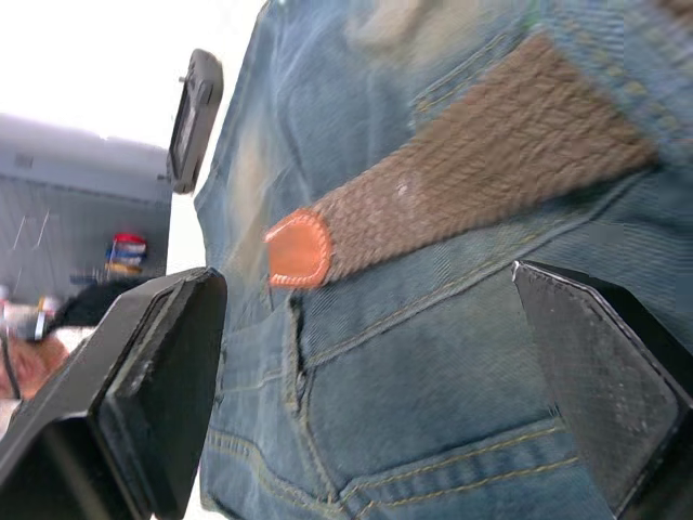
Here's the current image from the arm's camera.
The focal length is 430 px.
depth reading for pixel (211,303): 3 inches.
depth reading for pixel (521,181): 4 inches.
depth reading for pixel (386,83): 6 inches.
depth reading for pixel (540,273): 3 inches.
